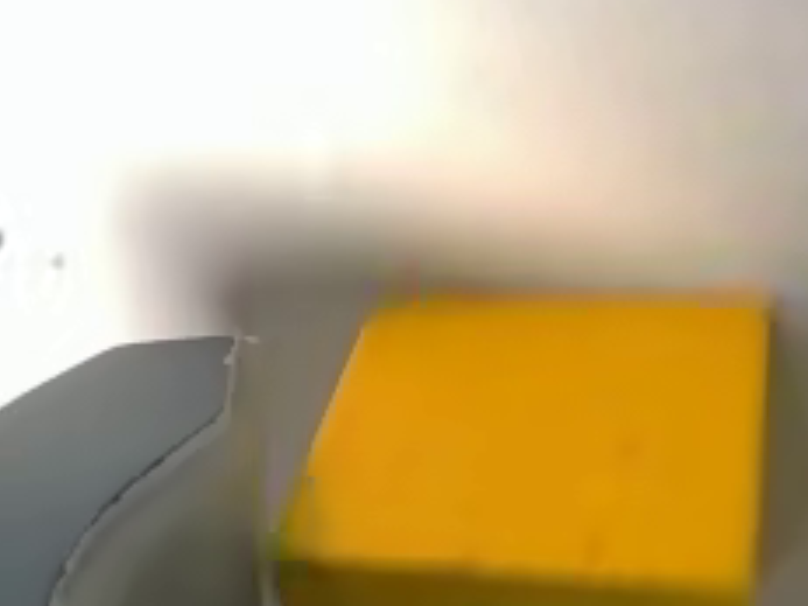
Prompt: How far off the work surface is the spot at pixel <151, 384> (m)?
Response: 0.041

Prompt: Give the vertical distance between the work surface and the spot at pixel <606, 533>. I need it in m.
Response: 0.036

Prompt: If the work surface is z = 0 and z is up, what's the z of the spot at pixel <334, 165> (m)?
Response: 0.000

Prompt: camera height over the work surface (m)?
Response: 0.119

